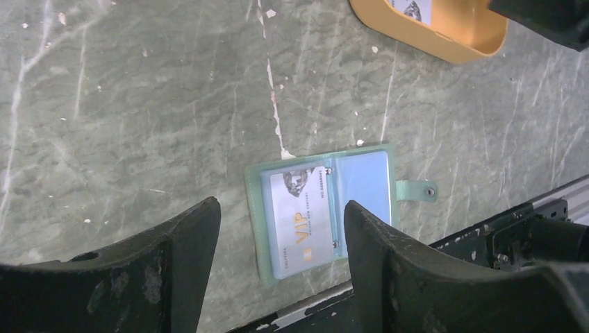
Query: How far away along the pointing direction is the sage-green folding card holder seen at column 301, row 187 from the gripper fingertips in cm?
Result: 6.8
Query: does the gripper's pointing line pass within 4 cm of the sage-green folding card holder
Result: Nope
